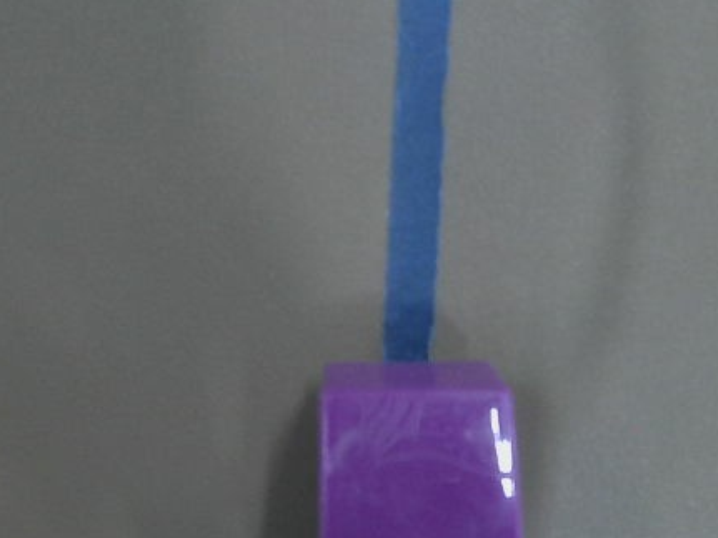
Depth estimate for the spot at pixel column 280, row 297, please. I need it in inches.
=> 5.9 in
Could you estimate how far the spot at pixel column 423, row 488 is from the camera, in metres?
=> 0.120 m
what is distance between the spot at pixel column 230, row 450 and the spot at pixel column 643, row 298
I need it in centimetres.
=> 8.6 cm
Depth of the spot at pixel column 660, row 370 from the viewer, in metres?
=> 0.152 m
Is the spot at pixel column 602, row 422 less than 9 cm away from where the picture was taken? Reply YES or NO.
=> NO
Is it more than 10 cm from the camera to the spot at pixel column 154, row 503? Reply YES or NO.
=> YES
